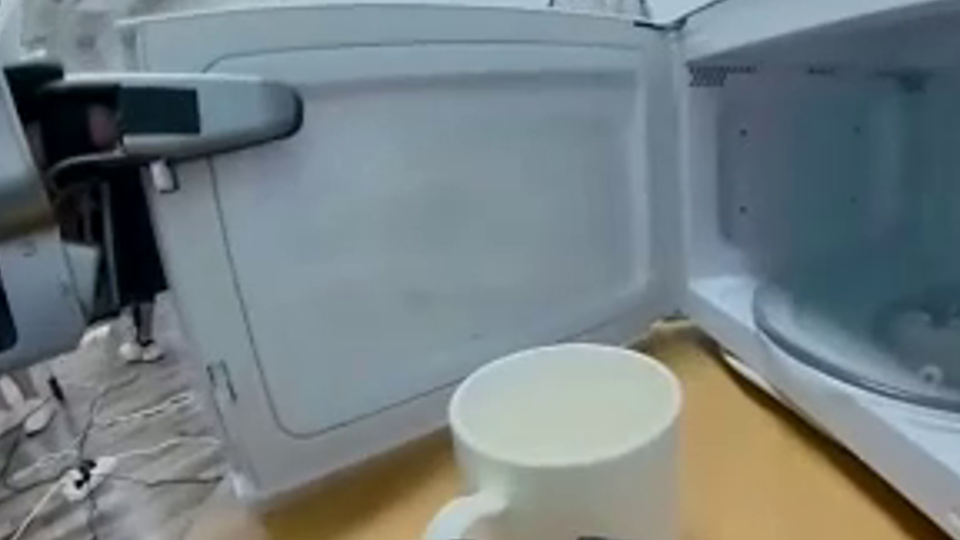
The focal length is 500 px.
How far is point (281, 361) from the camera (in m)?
0.24
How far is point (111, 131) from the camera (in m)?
0.16
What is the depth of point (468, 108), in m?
0.28
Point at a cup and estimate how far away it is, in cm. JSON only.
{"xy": [565, 451], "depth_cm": 14.3}
